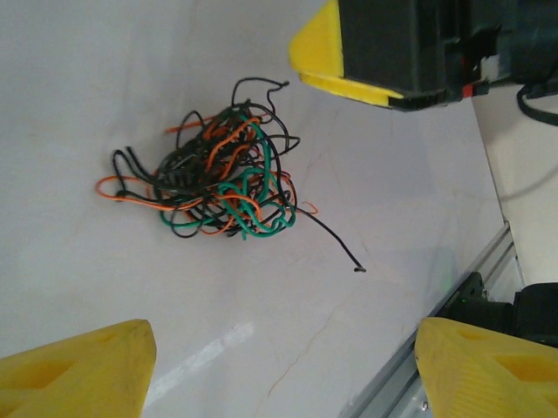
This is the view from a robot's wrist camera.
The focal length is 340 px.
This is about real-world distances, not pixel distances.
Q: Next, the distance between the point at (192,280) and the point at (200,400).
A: approximately 3.0 in
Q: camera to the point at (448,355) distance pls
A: approximately 3.0 in
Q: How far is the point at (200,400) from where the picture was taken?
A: approximately 8.7 in
